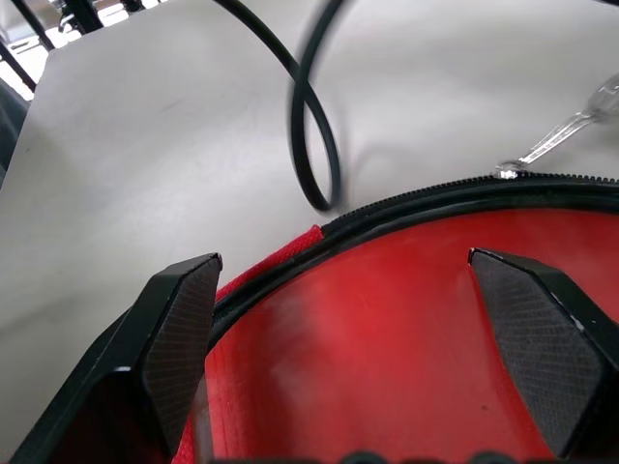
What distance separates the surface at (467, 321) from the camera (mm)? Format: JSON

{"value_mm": 100}

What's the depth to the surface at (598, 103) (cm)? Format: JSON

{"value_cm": 13.8}

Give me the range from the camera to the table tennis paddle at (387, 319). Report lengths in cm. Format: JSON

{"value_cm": 10.3}

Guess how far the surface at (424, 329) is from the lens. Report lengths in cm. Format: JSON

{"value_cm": 10.0}

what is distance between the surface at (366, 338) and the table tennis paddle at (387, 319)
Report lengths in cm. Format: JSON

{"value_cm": 0.8}

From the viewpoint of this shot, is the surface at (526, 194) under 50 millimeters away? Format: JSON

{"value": false}

